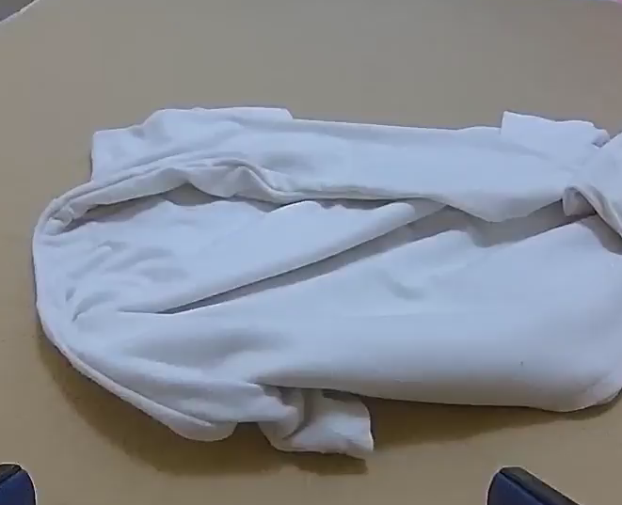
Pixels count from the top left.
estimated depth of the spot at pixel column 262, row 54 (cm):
88.8
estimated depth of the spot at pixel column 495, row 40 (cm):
104.4
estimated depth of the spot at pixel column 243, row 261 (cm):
46.7
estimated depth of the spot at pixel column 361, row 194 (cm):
53.4
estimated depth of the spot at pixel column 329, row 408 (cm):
34.6
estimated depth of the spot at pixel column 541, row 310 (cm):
41.0
